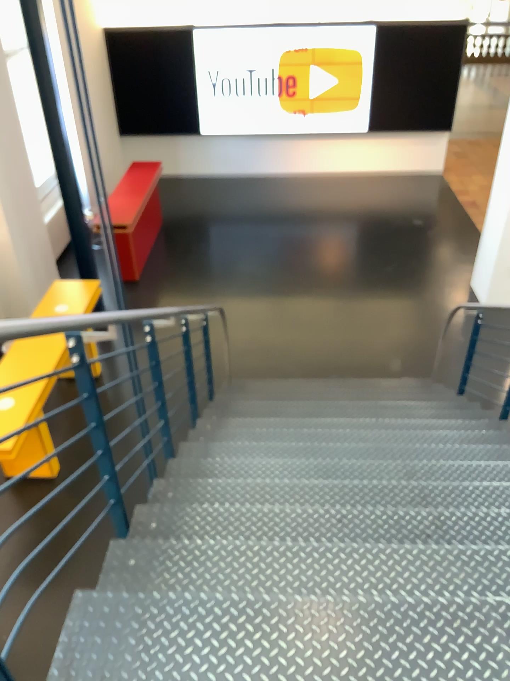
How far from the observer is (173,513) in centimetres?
230

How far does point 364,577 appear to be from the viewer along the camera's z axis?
69.0 inches

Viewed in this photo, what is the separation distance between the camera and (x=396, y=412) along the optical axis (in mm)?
4199

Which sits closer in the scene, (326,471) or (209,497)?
(209,497)

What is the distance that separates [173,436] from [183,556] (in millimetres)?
1567

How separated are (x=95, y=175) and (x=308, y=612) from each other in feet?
5.48

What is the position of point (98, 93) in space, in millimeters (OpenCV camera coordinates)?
(-568, -876, 2098)

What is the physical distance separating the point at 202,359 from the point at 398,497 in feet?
7.24

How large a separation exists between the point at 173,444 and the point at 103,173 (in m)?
1.73

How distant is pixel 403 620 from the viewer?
5.00 ft

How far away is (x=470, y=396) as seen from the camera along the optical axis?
4.72m

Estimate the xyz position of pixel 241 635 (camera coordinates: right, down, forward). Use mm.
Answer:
(-32, 787, 1496)

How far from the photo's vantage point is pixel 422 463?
2.90 meters

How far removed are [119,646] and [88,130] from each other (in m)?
1.69

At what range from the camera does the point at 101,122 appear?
83.6 inches

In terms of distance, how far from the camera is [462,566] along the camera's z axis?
71.3 inches

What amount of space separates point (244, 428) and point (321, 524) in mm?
1675

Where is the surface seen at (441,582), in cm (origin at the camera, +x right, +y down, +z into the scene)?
(56, 74, 171)

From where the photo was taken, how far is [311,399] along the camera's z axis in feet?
15.2
